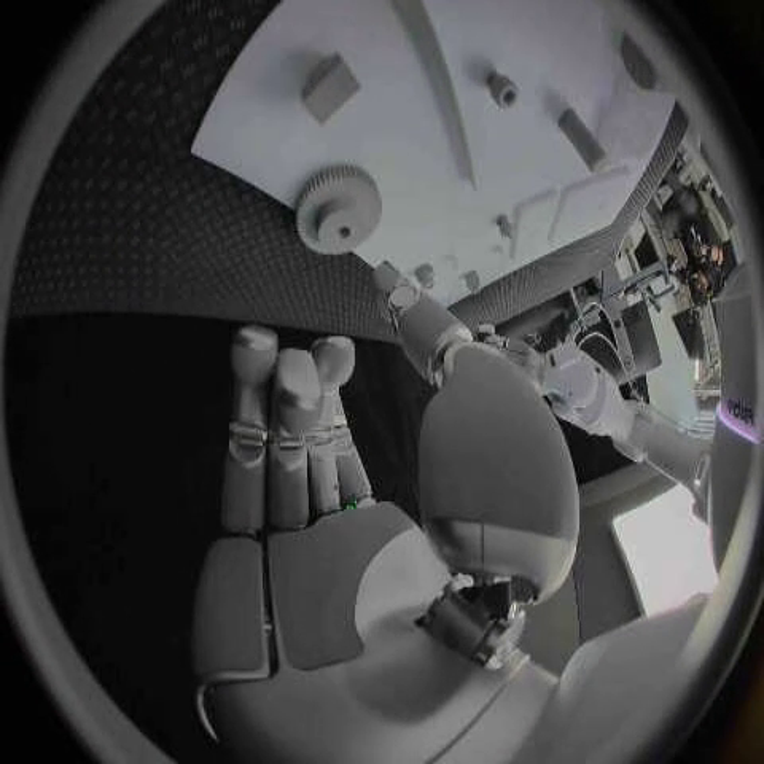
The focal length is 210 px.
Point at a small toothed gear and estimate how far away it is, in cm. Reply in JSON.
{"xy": [338, 207], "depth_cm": 11.6}
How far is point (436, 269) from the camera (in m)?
0.26
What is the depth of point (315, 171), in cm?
10.5
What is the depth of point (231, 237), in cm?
12.4
